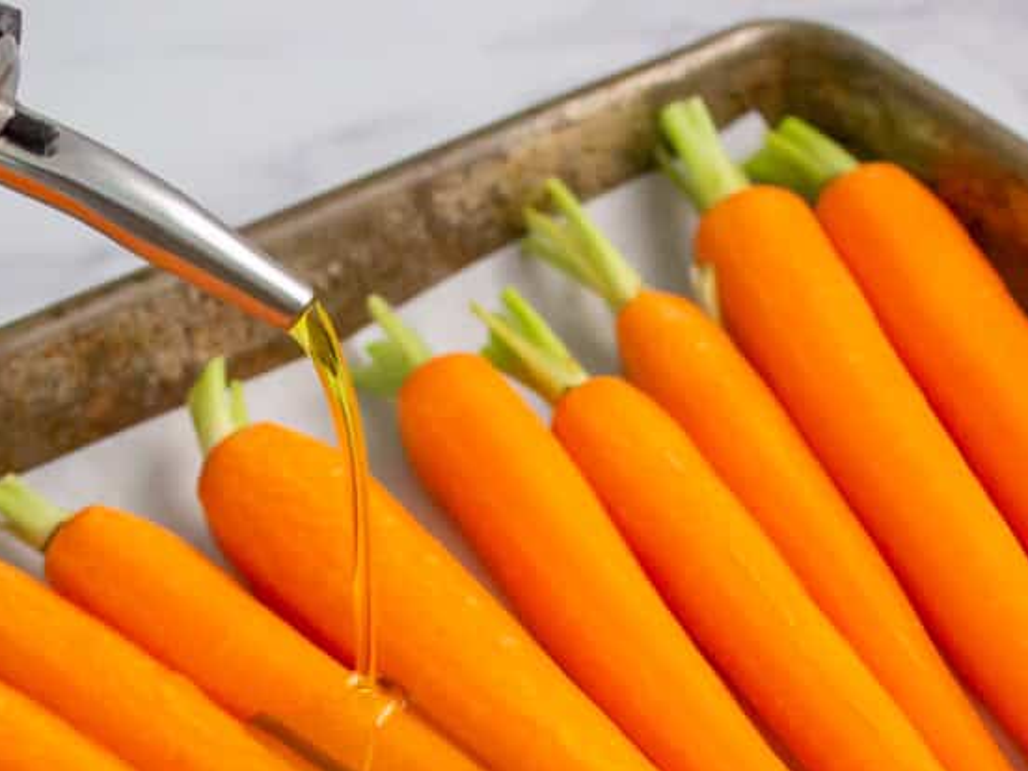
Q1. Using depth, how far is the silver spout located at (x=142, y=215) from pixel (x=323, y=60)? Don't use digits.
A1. Twenty-three centimetres

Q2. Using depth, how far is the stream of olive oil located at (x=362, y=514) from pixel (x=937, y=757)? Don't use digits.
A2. Eight centimetres

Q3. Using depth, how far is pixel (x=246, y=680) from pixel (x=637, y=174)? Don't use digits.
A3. Twelve centimetres

